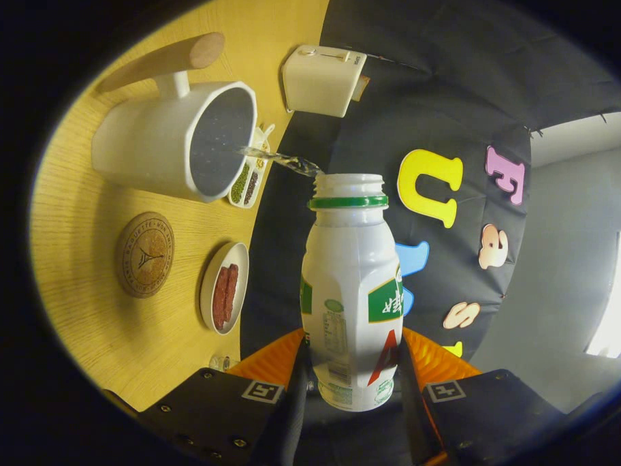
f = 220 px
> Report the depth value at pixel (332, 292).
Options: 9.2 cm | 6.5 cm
9.2 cm
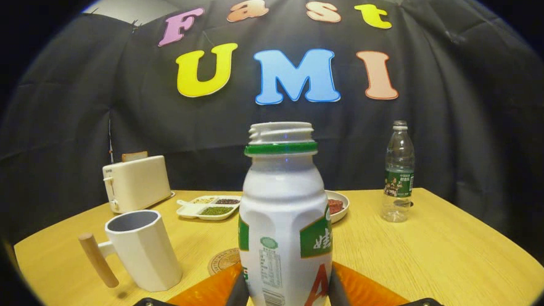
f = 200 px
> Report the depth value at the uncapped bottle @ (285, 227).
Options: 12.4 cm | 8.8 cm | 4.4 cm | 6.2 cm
8.8 cm
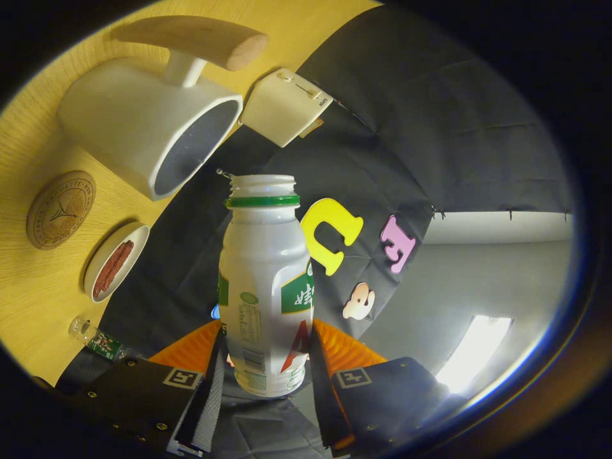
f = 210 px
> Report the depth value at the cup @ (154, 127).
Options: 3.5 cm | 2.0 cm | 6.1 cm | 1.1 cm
6.1 cm
